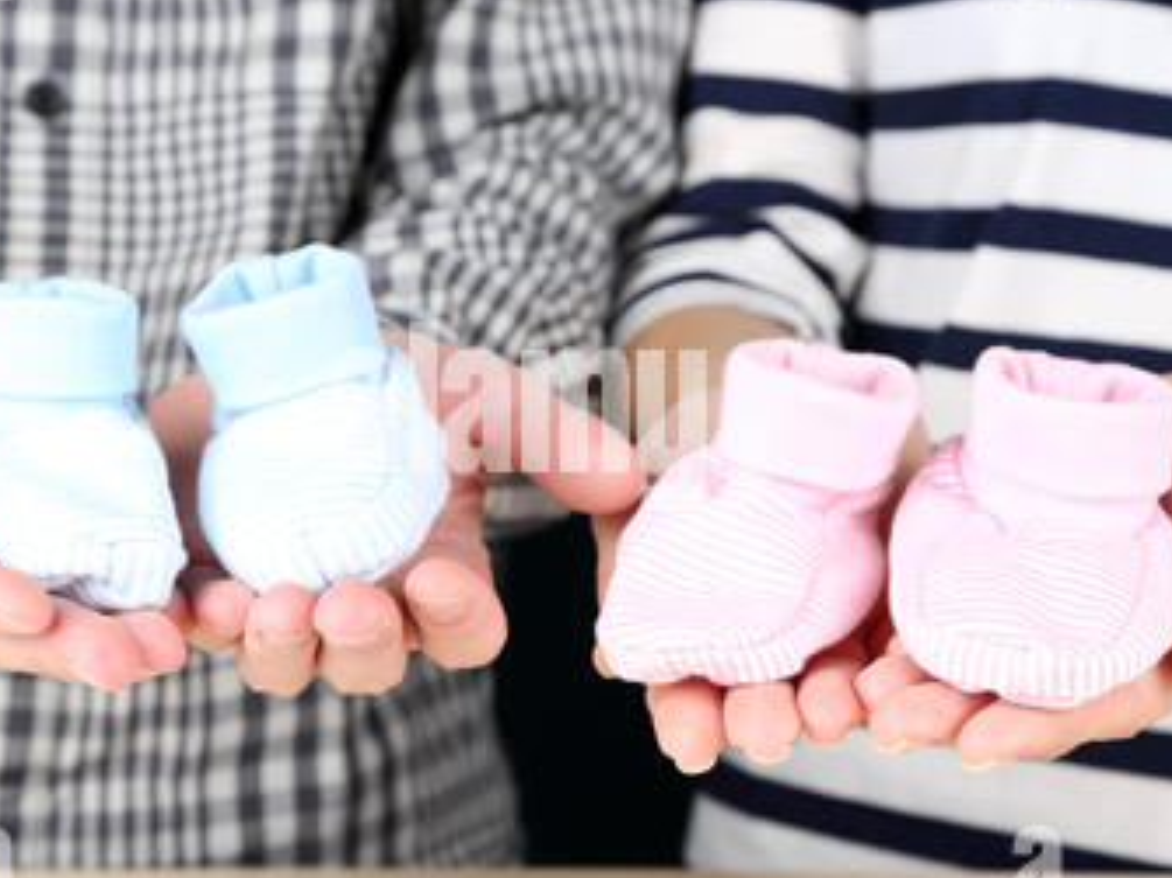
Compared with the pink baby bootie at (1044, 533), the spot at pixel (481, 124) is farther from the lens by 21.3 centimetres.
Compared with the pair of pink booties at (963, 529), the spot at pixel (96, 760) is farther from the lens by 17.8 centimetres.
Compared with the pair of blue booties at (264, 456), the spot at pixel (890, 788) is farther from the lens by 20.4 centimetres.
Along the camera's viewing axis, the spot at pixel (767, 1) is 99.2 centimetres out.
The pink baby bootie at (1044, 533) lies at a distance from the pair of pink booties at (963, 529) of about 2.3 centimetres.
